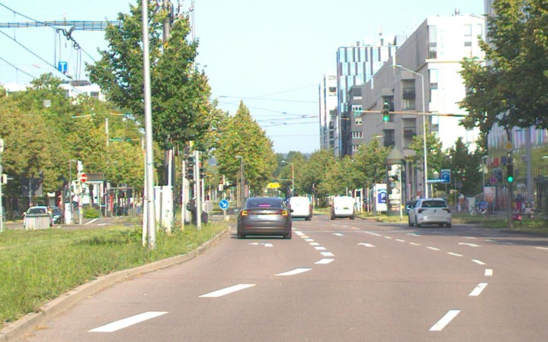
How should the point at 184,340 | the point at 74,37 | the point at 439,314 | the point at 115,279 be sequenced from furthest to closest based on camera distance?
the point at 74,37, the point at 115,279, the point at 439,314, the point at 184,340

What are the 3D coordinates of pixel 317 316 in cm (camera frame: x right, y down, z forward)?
(49, 163, 2111)

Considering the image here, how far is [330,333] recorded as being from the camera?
19.0m

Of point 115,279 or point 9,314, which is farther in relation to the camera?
point 115,279

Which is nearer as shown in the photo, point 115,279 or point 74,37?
point 115,279

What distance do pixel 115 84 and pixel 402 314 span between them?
24.0 metres

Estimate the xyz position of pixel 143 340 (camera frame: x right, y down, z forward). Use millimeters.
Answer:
(-1257, 1619, 18114)

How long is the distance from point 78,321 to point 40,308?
0.45 metres

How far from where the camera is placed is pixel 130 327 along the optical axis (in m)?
19.6

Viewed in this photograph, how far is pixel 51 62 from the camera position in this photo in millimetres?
62499

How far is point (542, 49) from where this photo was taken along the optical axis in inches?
2782

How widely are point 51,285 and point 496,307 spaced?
5881 millimetres

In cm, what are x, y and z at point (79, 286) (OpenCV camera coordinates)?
(-255, 150, 2478)

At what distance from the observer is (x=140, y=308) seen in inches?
880

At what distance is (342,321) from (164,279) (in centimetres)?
861

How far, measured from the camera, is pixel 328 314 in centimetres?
2154

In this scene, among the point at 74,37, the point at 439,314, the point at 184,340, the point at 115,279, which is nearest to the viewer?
the point at 184,340

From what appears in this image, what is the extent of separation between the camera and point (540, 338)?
18.1 metres

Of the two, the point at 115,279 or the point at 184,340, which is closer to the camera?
the point at 184,340

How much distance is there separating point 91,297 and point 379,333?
562 centimetres

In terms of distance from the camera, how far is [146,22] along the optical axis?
4473 centimetres

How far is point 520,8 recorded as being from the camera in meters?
78.9

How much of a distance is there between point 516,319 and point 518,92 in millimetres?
58915
